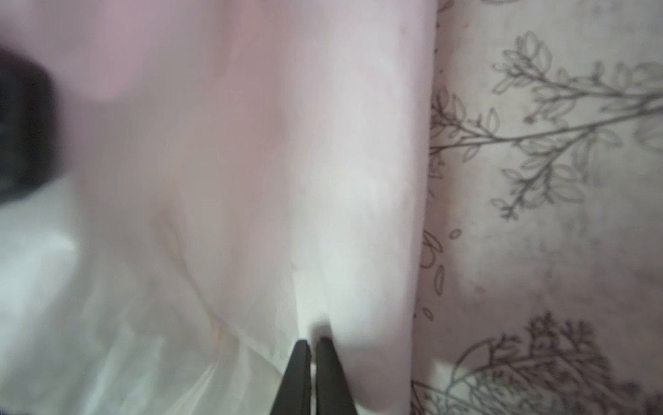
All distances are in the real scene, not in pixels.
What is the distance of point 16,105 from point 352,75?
61 millimetres

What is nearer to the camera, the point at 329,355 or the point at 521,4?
the point at 521,4

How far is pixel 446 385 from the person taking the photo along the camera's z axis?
0.08 m

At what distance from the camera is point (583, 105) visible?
0.06 metres

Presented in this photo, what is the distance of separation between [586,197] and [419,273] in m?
0.04

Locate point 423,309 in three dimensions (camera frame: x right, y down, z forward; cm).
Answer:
(2.3, 2.4, 8.3)

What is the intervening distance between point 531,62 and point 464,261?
0.04m

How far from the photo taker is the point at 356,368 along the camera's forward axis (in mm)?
87

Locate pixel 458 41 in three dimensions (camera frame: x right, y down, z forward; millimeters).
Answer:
(29, -36, 70)

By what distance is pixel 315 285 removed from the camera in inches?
3.74

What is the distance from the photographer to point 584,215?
60 millimetres

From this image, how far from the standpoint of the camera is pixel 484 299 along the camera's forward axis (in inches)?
2.89

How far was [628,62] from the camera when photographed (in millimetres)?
54

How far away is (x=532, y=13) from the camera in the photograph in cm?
6.1

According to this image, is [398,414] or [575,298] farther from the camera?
[398,414]

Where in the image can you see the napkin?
[259,153]

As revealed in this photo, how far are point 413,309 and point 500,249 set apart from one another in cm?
2.7
